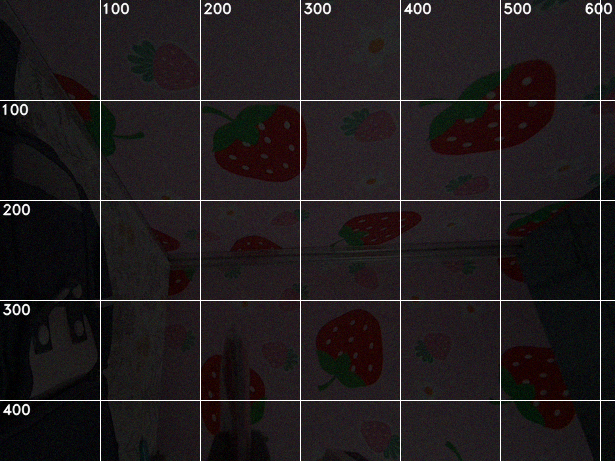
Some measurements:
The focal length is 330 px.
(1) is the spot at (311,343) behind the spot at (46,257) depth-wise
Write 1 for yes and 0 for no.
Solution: 1
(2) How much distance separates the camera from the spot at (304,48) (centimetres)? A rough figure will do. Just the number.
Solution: 44
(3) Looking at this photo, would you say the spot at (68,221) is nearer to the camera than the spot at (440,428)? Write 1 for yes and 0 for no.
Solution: 1
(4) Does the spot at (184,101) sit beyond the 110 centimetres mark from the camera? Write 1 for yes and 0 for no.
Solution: 0
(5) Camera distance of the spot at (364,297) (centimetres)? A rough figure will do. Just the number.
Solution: 90
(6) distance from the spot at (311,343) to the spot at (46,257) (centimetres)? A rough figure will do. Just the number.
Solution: 69
